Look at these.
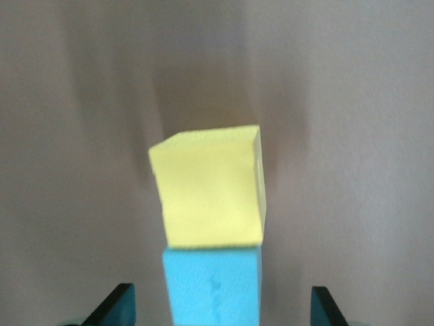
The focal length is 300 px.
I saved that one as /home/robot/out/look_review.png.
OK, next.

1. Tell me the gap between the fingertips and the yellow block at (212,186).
6.4 centimeters
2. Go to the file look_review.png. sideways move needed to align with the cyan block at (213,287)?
0.8 centimeters to the left
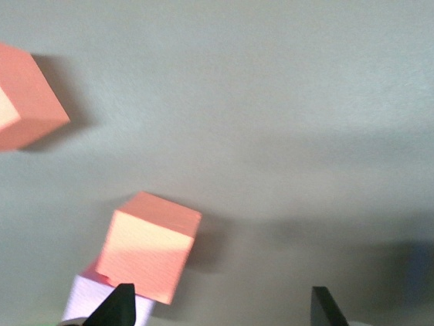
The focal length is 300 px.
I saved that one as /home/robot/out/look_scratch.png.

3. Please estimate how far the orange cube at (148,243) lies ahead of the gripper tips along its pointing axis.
5.8 centimeters
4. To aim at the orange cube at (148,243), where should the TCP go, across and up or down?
6.0 centimeters to the left, 1.6 centimeters up
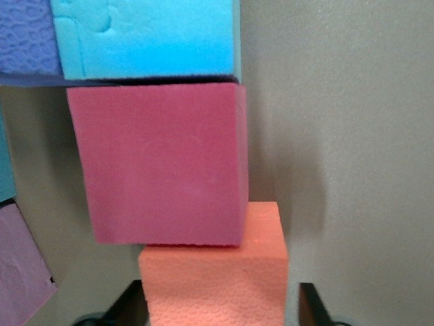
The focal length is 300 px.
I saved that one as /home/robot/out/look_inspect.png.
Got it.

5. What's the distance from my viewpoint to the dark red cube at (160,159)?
10.4 centimeters
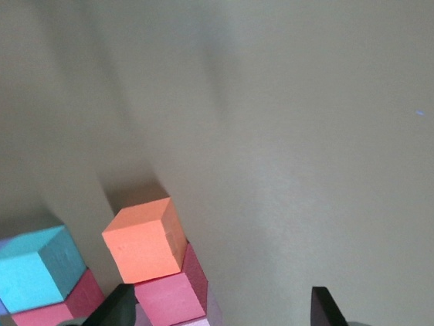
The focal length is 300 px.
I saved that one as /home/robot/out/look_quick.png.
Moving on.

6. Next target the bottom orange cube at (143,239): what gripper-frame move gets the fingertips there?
8.4 centimeters to the left, 0.4 centimeters up, 11.9 centimeters forward
